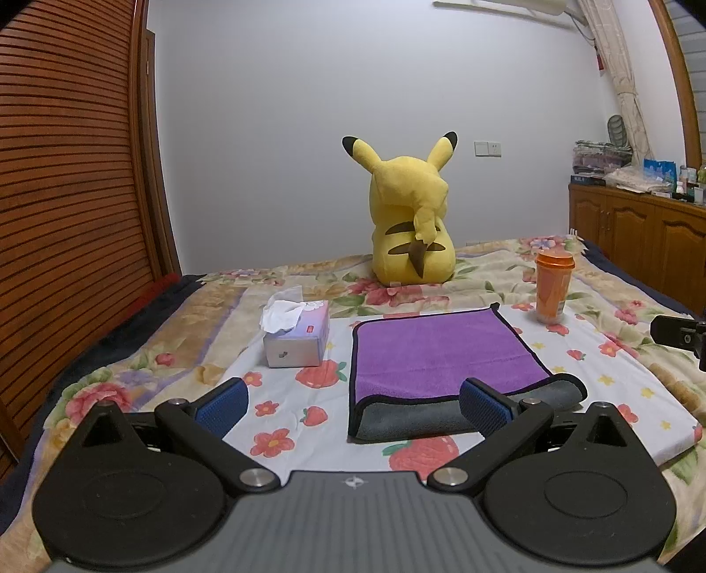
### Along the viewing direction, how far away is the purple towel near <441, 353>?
around 20.5 inches

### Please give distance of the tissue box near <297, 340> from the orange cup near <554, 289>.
around 18.8 inches

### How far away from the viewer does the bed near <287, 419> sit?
around 15.9 inches

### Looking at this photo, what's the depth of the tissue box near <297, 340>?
around 20.1 inches

